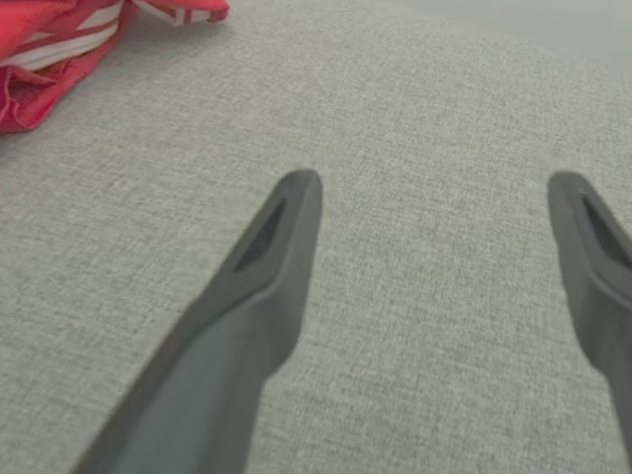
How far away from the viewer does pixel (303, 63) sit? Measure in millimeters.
312mm.
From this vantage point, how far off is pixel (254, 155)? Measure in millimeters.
255mm.
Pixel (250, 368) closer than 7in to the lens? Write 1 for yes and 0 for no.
1
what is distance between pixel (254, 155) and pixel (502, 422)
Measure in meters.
0.141m.
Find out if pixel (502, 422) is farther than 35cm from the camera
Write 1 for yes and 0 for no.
0
